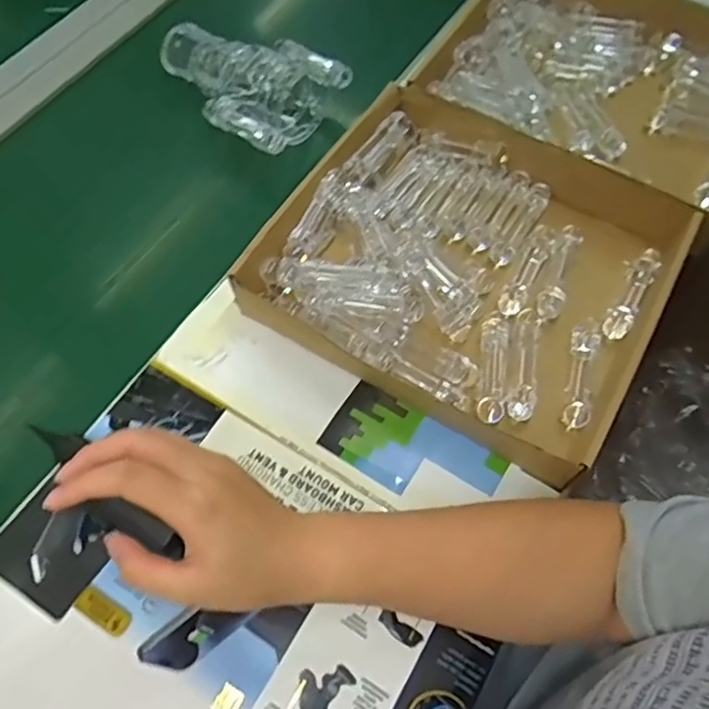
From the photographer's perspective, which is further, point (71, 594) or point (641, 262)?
point (641, 262)

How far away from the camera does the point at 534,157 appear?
0.578 metres

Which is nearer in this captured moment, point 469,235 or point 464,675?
point 464,675

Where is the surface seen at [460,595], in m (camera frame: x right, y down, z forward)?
(0.064, 0.146, 0.384)

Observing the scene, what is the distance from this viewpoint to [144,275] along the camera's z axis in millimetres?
874

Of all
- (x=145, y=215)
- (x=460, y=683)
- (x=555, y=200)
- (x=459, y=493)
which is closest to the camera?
(x=460, y=683)

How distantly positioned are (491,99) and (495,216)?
0.108 metres

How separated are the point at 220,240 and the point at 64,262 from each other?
0.728 feet

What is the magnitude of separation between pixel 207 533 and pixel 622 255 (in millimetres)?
470

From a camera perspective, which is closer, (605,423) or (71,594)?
(71,594)

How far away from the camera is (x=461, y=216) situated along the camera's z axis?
568 mm

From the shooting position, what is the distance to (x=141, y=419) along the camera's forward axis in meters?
0.501

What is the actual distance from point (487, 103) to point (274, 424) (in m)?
0.360

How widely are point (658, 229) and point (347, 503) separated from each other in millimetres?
368

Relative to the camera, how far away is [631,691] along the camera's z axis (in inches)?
13.03

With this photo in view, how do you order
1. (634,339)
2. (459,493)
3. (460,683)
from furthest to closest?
(634,339) → (459,493) → (460,683)

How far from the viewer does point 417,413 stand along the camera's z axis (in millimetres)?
508

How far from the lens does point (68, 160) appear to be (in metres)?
0.809

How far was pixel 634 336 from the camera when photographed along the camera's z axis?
53.2 cm

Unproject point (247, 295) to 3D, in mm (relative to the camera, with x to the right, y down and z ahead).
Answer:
(-85, -48, 505)

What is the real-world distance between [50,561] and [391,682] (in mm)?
252

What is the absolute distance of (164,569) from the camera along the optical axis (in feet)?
1.098

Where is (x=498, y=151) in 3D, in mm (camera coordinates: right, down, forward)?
(135, -190, 589)
